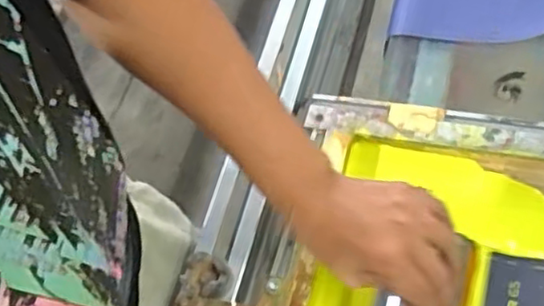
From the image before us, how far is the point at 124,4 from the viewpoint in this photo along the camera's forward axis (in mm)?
422

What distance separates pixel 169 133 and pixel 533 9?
1.033 metres

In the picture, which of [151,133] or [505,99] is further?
[151,133]

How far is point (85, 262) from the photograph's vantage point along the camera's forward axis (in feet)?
1.340

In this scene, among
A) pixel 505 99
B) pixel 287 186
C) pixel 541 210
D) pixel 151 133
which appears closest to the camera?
pixel 287 186

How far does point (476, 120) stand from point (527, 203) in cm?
9.2

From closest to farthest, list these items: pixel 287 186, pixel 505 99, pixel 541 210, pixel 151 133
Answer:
1. pixel 287 186
2. pixel 541 210
3. pixel 505 99
4. pixel 151 133

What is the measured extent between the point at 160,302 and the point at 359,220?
24.4 cm

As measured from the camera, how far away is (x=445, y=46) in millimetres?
665

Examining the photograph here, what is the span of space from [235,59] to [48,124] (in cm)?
12.8

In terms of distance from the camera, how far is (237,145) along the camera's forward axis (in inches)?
18.36

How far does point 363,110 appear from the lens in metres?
0.624

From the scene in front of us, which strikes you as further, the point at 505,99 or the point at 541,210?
the point at 505,99

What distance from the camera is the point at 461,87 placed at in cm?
63.3

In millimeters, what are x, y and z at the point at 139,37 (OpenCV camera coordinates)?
(-83, -76, 434)

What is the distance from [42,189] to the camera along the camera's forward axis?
36.0cm

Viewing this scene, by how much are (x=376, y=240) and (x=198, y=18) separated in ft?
0.638

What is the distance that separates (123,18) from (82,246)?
143 mm

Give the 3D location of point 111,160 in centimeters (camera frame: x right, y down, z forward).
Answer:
(-10.9, 0.4, 47.9)

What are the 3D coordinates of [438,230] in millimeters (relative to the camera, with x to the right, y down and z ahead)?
(128, 59, 471)

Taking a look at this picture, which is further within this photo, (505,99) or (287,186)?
(505,99)

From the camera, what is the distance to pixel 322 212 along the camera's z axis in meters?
0.465

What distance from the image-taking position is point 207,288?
0.568 meters
